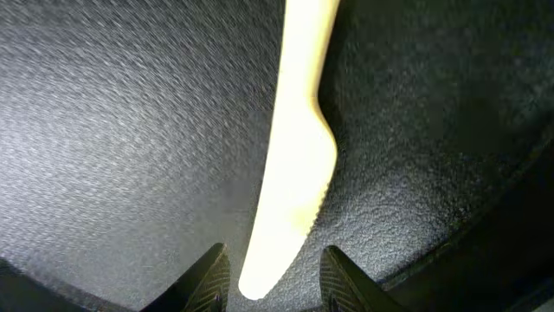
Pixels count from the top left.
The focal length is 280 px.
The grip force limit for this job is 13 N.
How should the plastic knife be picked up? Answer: Grip it gently across its flat sides so that it doesn't bend or slip.
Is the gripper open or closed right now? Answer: It's open.
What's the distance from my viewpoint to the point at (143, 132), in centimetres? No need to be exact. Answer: About 11 cm from the camera.
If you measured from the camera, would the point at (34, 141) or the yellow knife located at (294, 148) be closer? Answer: The yellow knife located at (294, 148), by the look of it.
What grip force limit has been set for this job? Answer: 13 N
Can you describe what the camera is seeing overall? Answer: A pale, cream-coloured plastic knife with a serrated edge lies on a black, leather-like textured surface. Light reflects off the surface on the left, while the right side is darker. Two dark, ridged gripper fingertips show at the bottom of the view.
